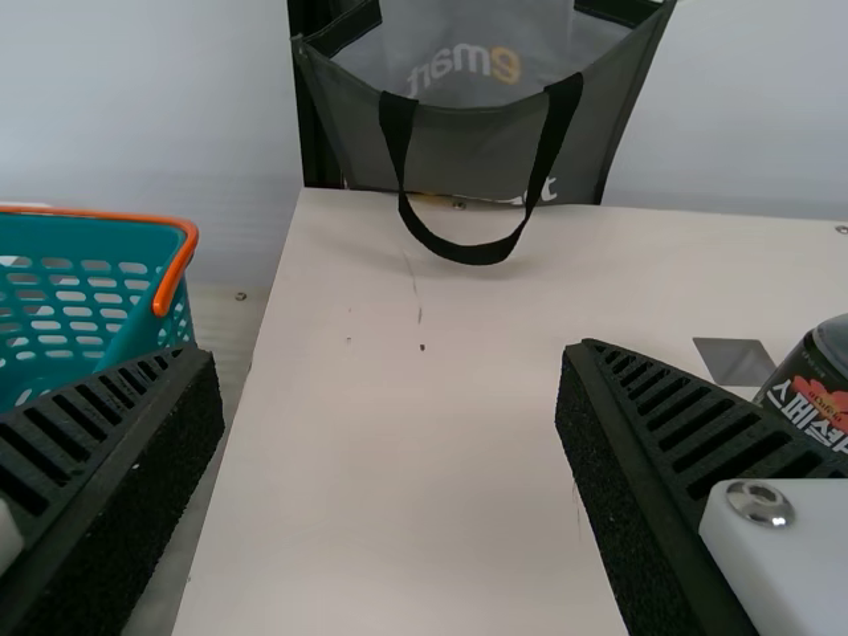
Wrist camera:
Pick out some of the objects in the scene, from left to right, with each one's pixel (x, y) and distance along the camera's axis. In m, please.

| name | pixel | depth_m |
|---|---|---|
| teal plastic basket | [82, 293] | 0.472 |
| gray tote bag | [529, 104] | 0.341 |
| dark labeled can | [808, 390] | 0.274 |

